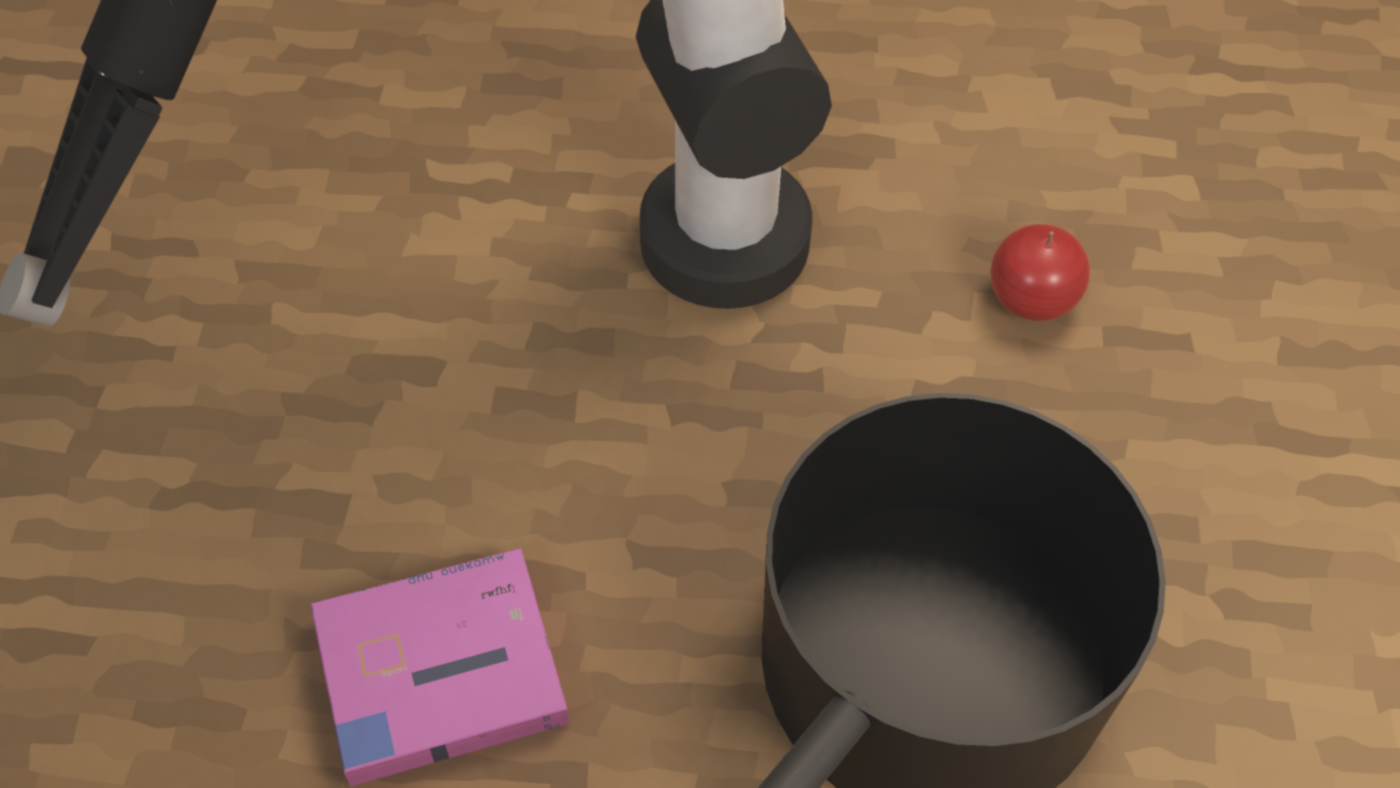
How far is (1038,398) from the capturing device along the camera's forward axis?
100.4cm

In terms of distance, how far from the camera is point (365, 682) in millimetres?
867

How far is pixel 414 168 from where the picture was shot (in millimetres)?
1104

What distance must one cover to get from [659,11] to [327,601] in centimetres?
38.3

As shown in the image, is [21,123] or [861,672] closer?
[861,672]

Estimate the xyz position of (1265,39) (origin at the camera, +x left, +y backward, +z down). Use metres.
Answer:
(-0.417, -1.188, -0.261)

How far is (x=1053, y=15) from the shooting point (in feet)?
3.93

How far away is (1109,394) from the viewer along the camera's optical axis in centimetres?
100.6

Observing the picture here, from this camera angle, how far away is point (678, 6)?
862 millimetres

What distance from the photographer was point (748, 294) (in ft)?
3.36

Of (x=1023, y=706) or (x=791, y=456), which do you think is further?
(x=791, y=456)

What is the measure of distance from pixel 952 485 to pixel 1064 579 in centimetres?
8.4

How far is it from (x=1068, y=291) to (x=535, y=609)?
38.3cm

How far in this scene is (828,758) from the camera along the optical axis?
745mm

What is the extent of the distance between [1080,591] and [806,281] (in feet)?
0.89

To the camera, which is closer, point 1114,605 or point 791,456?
point 1114,605

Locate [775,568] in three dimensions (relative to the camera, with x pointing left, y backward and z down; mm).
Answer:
(-41, -879, 95)
